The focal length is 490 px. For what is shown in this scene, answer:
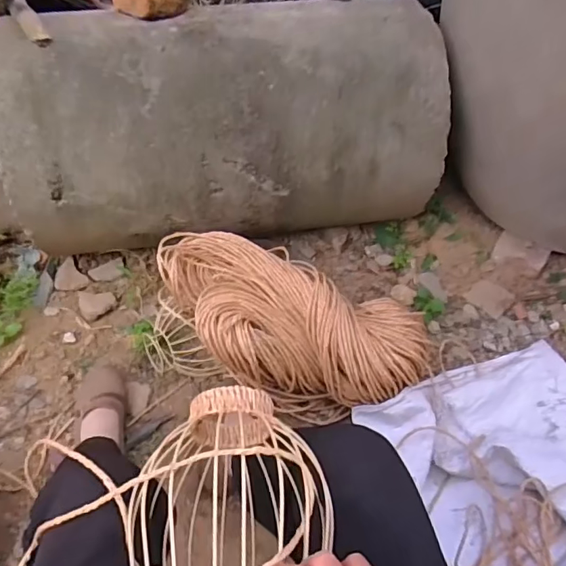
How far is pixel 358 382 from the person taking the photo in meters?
0.862

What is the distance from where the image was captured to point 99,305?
1123mm

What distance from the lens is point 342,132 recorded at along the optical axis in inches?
37.49

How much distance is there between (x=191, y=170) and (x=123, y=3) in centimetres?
34.6

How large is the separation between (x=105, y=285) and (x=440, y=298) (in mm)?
803

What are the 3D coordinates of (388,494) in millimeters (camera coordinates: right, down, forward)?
(96, 192, 446)

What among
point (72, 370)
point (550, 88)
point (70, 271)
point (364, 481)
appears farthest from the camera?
point (70, 271)

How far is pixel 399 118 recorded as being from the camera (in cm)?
99.0

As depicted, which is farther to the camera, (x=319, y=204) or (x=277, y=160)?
(x=319, y=204)

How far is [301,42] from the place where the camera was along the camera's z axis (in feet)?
3.093

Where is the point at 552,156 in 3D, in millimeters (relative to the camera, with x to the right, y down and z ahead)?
(547, -257, 998)

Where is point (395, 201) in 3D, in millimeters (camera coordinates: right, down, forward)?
(257, -187, 1125)

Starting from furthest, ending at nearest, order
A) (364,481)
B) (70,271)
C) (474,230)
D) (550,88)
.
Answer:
(474,230) > (70,271) > (550,88) > (364,481)

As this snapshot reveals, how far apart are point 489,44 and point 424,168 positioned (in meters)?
0.254

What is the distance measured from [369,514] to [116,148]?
75.9 centimetres

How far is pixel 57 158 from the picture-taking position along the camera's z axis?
0.883 m

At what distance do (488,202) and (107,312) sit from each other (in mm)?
988

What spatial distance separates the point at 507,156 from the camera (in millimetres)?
1082

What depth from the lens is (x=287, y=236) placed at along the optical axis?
1284mm

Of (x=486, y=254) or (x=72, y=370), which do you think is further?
(x=486, y=254)

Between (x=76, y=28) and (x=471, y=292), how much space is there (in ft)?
3.323

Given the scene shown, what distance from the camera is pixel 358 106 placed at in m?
0.926

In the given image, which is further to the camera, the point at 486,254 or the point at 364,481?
the point at 486,254
